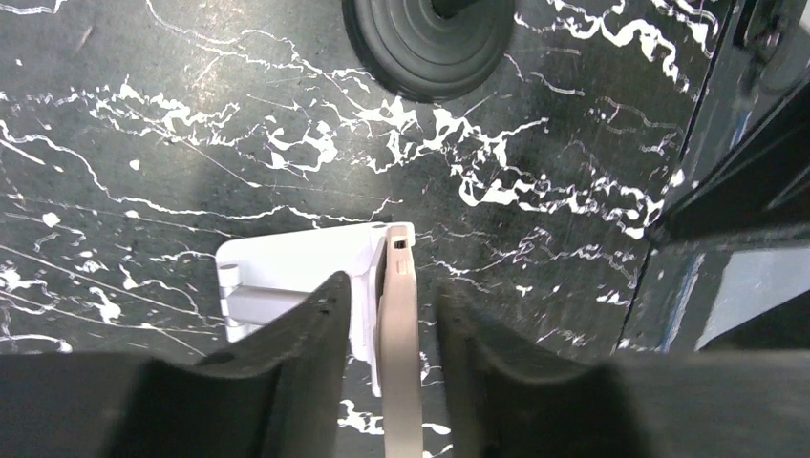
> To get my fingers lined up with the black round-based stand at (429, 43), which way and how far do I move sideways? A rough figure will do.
Best guess: 2 cm right.
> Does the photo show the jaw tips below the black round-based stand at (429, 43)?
Yes.
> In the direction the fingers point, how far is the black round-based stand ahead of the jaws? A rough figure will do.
The black round-based stand is 16 cm ahead.
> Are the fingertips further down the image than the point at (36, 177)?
Yes.
